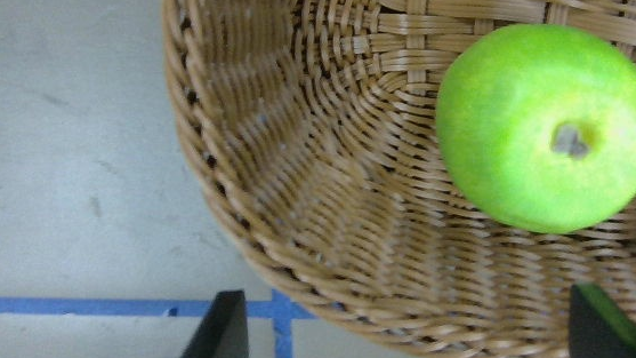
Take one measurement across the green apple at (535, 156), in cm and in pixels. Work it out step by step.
Physical size ≈ 7.3 cm
Edge pixels: (513, 225), (578, 29)
Size in pixels = √((578 - 513)² + (225 - 29)²) = 206 px
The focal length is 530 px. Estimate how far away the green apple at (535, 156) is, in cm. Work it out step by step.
Distance = focal length × physical size / size in pixels = 530 × 7.3 / 206 = 18.8 cm
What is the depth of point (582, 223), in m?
0.185
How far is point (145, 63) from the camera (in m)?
0.256
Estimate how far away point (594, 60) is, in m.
0.179
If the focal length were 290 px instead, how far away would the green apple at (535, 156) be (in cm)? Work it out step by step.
Distance = focal length × physical size / size in pixels = 290 × 7.3 / 206 = 10.3 cm
